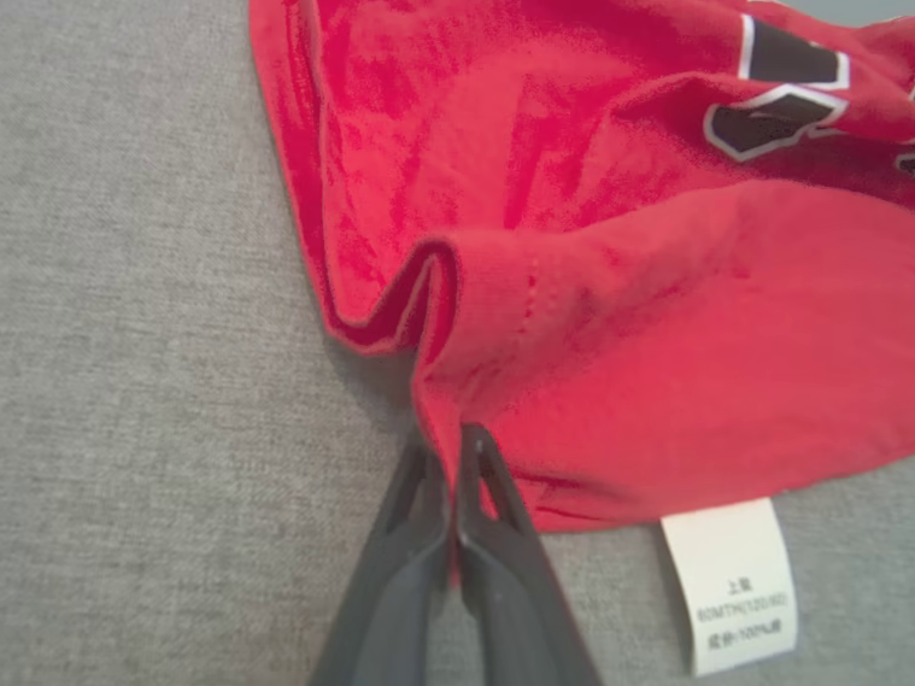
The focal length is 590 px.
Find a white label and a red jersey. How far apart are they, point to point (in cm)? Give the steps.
White label: pixel (735, 584), depth ≈ 12.1 cm
Red jersey: pixel (717, 302), depth ≈ 15.4 cm
Difference in the image plane ≈ 6.5 cm
Depth difference = 15.4 - 12.1 = 3.3 cm
Total distance = sqrt(difference in the image plane^2 + depth difference^2) = sqrt(6.5^2 + 3.3^2) = 7.3 cm
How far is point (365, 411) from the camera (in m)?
0.122
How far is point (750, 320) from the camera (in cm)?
15.4
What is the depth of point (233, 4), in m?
0.186
